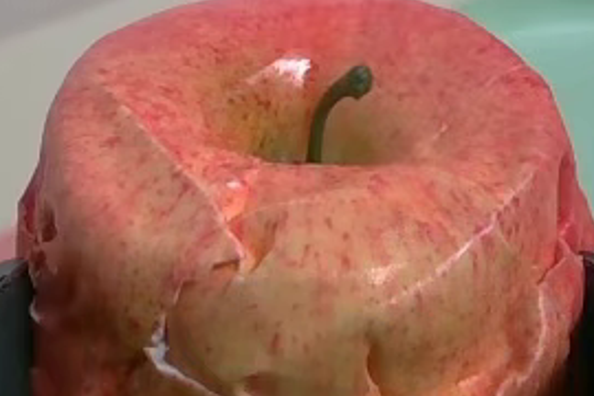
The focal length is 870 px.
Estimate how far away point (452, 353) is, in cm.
7.8
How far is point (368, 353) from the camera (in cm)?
7.5
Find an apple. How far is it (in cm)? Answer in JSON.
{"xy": [302, 293], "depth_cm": 7.5}
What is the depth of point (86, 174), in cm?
8.8
